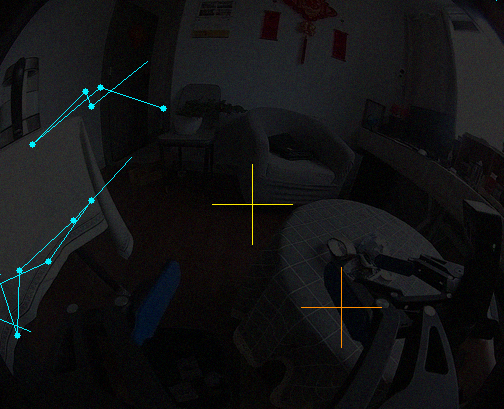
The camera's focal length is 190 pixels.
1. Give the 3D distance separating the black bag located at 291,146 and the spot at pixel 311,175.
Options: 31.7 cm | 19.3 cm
31.7 cm
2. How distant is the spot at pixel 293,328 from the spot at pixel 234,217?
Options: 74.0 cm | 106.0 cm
106.0 cm
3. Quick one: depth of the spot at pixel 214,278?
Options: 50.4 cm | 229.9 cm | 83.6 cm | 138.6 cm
83.6 cm
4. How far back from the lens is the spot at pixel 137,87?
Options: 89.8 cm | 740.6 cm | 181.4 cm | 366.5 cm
181.4 cm
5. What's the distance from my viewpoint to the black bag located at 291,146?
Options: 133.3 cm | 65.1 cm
133.3 cm
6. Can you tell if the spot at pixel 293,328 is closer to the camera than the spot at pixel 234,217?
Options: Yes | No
Yes
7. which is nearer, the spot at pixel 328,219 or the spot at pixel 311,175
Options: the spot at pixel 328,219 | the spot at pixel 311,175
the spot at pixel 328,219
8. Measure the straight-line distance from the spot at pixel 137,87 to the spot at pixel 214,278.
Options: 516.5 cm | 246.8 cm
246.8 cm
